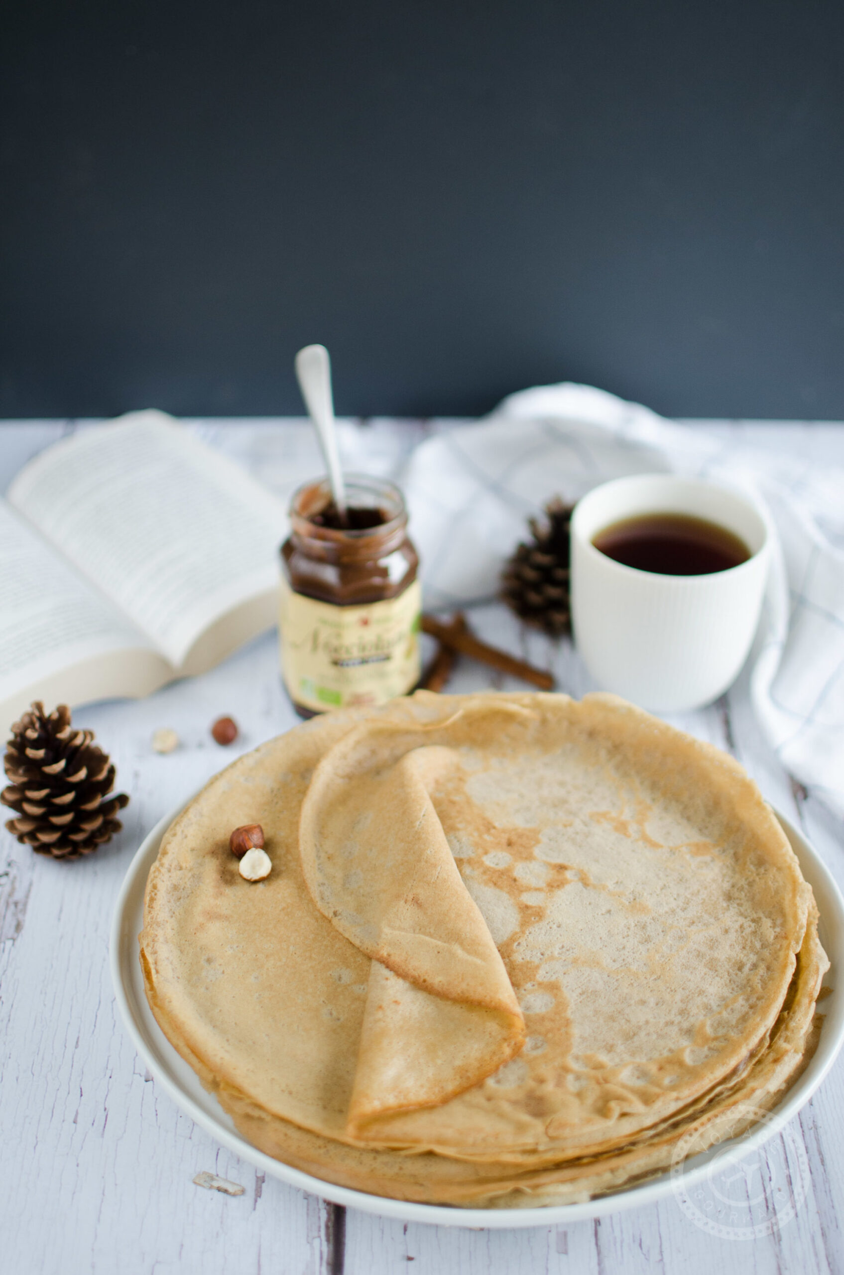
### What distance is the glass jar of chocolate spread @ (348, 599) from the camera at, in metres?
The camera is 0.643 metres from the glass jar of chocolate spread @ (348, 599).

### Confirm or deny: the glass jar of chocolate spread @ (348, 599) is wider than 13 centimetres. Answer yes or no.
No

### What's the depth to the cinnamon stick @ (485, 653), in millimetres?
The cinnamon stick @ (485, 653) sits about 731 millimetres away.

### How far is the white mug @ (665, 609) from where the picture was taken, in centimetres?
Somewhere near 64.8 centimetres.

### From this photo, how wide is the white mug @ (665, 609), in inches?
3.6 inches wide.

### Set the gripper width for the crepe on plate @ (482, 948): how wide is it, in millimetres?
My estimate is 243 millimetres.

